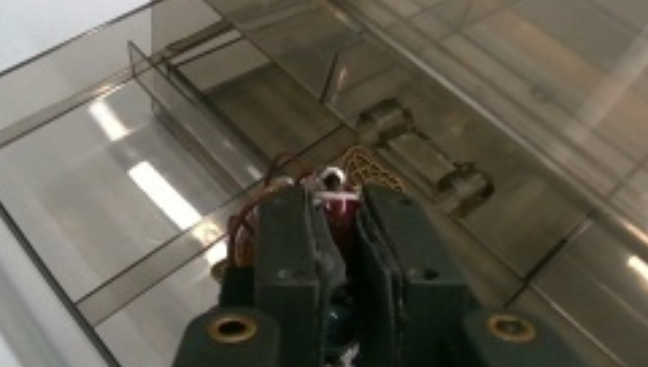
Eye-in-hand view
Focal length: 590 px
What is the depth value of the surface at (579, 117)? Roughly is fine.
0.14 meters

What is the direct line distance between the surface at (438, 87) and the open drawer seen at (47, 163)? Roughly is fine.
0.16 meters

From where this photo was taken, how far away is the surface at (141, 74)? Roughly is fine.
0.21 meters

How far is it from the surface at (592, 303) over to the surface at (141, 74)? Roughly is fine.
0.16 meters

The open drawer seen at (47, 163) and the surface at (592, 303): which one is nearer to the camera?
the surface at (592, 303)

